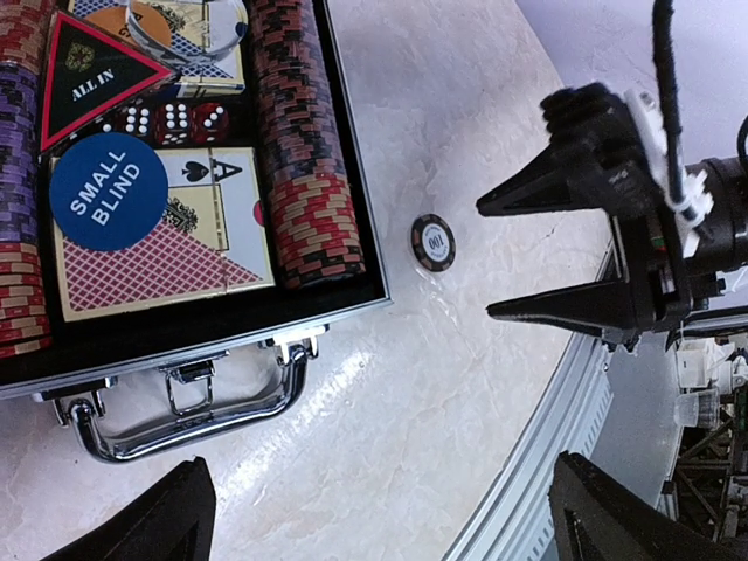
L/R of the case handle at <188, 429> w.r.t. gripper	left
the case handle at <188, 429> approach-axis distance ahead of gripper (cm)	5
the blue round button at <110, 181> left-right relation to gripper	left
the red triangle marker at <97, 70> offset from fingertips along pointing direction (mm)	84
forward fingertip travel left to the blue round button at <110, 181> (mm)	73
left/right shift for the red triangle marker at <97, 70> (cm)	11 to the left
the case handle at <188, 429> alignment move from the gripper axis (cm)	8 to the left and 4 down
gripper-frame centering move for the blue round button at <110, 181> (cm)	10 to the left and 6 up
